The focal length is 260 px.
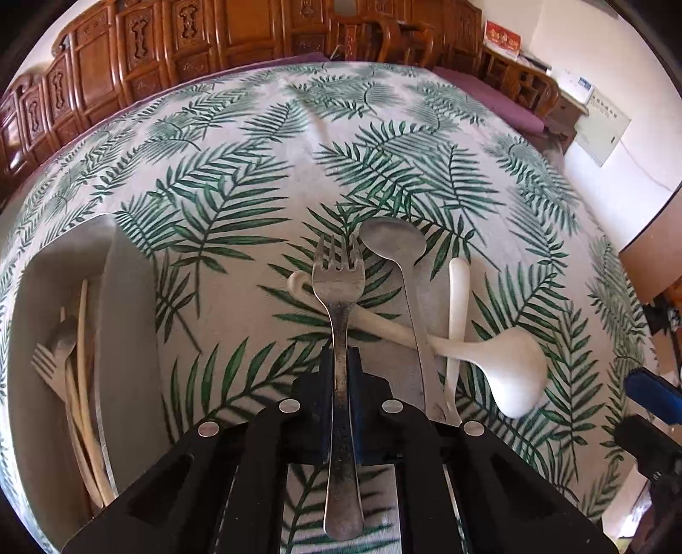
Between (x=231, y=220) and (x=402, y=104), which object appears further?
(x=402, y=104)

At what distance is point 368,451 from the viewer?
65mm

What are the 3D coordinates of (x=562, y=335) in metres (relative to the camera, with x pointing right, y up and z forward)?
(0.174, -0.035, 0.148)

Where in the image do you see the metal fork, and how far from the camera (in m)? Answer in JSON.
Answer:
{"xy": [339, 293], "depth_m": 0.133}

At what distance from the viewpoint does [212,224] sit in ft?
0.56

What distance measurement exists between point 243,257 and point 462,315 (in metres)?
0.14

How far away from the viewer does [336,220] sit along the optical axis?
0.18 m

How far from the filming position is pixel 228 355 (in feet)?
0.42

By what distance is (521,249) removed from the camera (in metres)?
0.18

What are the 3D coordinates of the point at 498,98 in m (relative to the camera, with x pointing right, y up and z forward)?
(0.632, 0.767, 0.694)

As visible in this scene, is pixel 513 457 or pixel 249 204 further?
pixel 249 204

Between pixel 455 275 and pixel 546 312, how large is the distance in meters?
0.09

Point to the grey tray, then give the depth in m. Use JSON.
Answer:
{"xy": [128, 350], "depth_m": 0.094}

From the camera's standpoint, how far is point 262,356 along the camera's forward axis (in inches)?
5.16

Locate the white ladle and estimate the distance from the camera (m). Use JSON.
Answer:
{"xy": [514, 375], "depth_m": 0.113}

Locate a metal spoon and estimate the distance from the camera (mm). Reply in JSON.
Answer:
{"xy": [394, 245], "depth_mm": 162}

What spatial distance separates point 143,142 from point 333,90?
27.8 cm

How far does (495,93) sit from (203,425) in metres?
1.31

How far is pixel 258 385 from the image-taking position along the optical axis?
0.407 feet

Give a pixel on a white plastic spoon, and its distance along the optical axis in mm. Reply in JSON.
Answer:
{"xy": [383, 325], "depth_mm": 144}

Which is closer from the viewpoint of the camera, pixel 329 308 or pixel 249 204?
pixel 329 308

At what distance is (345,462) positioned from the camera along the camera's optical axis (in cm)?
8.1
